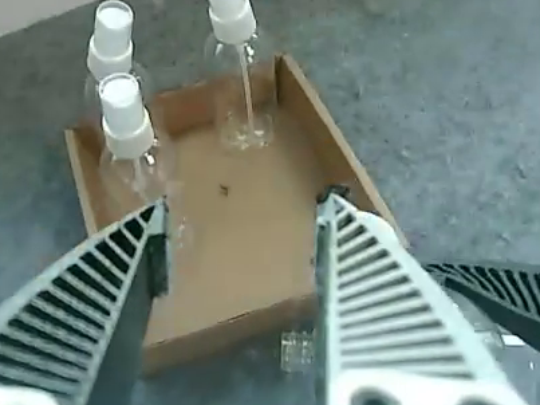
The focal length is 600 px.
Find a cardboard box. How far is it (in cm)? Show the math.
Location: (243, 275)
Opposite edges: (203, 83), (280, 329)
Span in the image = sqrt((280 - 203)^2 + (329 - 83)^2) = 258 px
Real span ≈ 15.9 cm
Depth = focal length * real span / span in the image = 600 * 15.9 / 258 = 37.0 cm
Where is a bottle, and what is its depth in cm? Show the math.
Location: (240, 51)
Opposite edges: (204, 56), (273, 52)
Span in the image = sqrt((273 - 204)^2 + (56 - 52)^2) = 69 px
Real span ≈ 4.0 cm
Depth = focal length * real span / span in the image = 600 * 4.0 / 69 = 34.8 cm
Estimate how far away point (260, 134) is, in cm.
39.4
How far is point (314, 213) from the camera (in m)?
0.364
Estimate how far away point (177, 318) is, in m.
0.338
